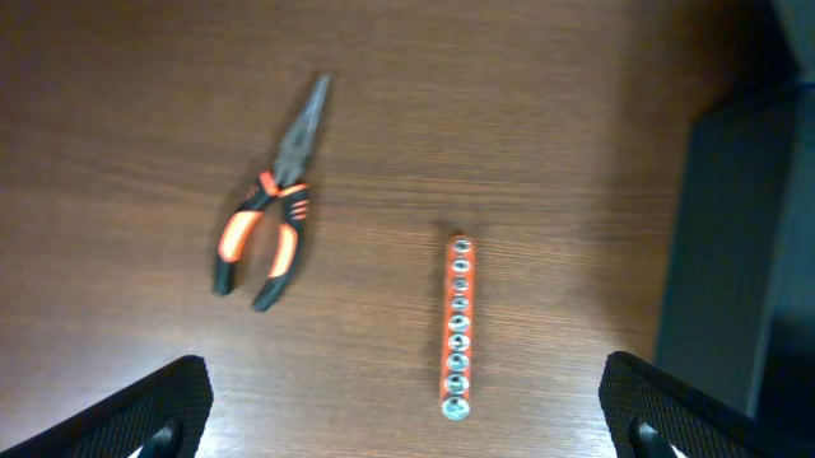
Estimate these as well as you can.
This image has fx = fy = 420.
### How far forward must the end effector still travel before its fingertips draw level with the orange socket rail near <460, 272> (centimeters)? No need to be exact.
Approx. 16 centimeters

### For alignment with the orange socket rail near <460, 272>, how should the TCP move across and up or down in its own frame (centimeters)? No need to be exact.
Right: 3 centimeters and down: 7 centimeters

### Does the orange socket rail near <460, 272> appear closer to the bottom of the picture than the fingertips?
No

